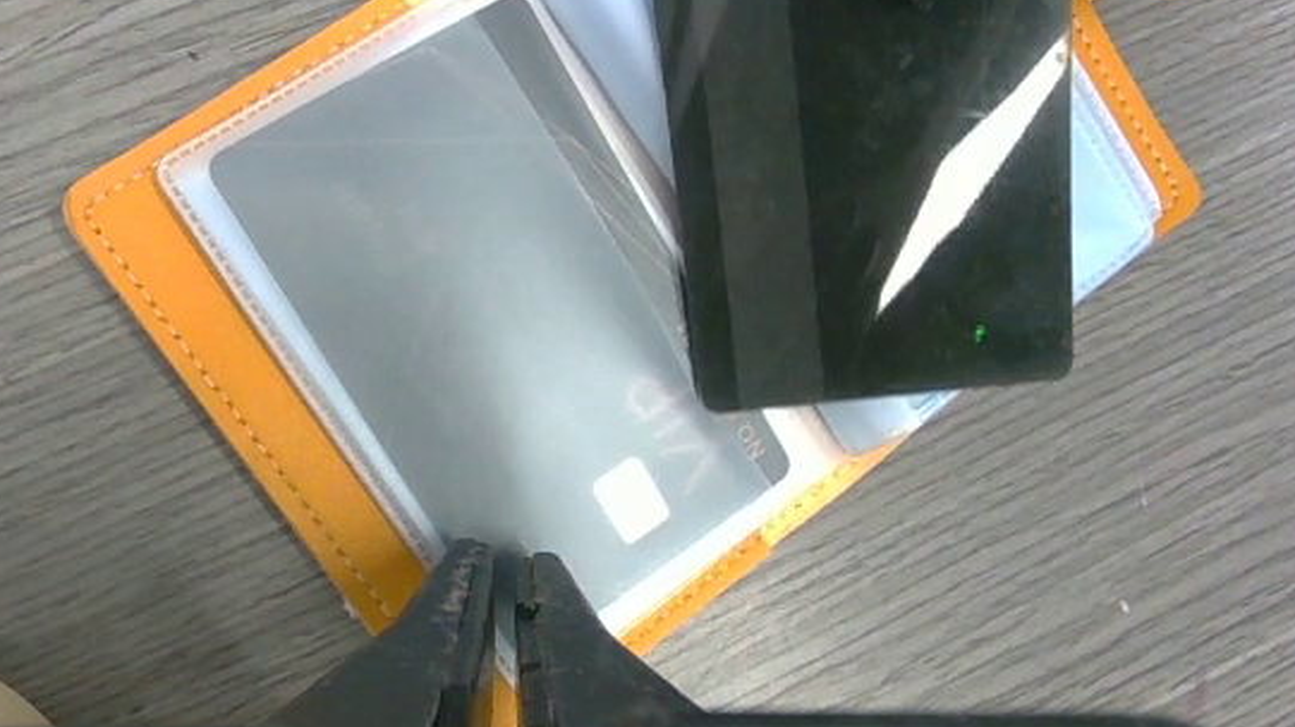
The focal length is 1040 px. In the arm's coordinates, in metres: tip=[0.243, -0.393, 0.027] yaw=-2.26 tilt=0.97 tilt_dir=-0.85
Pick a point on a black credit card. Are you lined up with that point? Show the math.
Black credit card: at (867, 135)
Spot straight below the gripper: (487, 572)
Gap right in the image ~ 0.046 m
Gap up in the image ~ 0.062 m
Image right, in the arm's axes = (cos(yaw), sin(yaw)) = (cos(-2.26), sin(-2.26)) = (-0.636, -0.772)
Image up, in the arm's axes = (-sin(yaw), cos(yaw)) = (0.772, -0.636)
Move = gap right * image right + gap up * image up = 0.046 * (-0.636, -0.772) + 0.062 * (0.772, -0.636) = (0.019, -0.075) m
Target = tip + move = (0.243, -0.393) + (0.019, -0.075) = (0.262, -0.468) m
Distance to move = sqrt(0.019**2 + (-0.075)**2) = 0.077 m
Lined up (within 0.02 m)? 0.077 >= 0.02, so no
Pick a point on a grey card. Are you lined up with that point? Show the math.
Grey card: at (460, 278)
Spot straight below the gripper: (487, 572)
Gap right in the image ~ -0.006 m
Gap up in the image ~ 0.043 m
Image right, in the arm's axes = (cos(yaw), sin(yaw)) = (cos(-2.26), sin(-2.26)) = (-0.636, -0.772)
Image up, in the arm's axes = (-sin(yaw), cos(yaw)) = (0.772, -0.636)
Move = gap right * image right + gap up * image up = -0.006 * (-0.636, -0.772) + 0.043 * (0.772, -0.636) = (0.037, -0.023) m
Target = tip + move = (0.243, -0.393) + (0.037, -0.023) = (0.280, -0.416) m
Distance to move = sqrt(0.037**2 + (-0.023)**2) = 0.044 m
Lined up (within 0.02 m)? 0.044 >= 0.02, so no
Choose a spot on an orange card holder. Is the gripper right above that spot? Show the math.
Orange card holder: at (221, 326)
Spot straight below the gripper: (487, 572)
Gap right in the image ~ -0.039 m
Gap up in the image ~ 0.035 m
Image right, in the arm's axes = (cos(yaw), sin(yaw)) = (cos(-2.26), sin(-2.26)) = (-0.636, -0.772)
Image up, in the arm's axes = (-sin(yaw), cos(yaw)) = (0.772, -0.636)
Move = gap right * image right + gap up * image up = -0.039 * (-0.636, -0.772) + 0.035 * (0.772, -0.636) = (0.052, 0.008) m
Target = tip + move = (0.243, -0.393) + (0.052, 0.008) = (0.295, -0.385) m
Distance to move = sqrt(0.052**2 + 0.008**2) = 0.053 m
Lined up (within 0.02 m)? 0.053 >= 0.02, so no
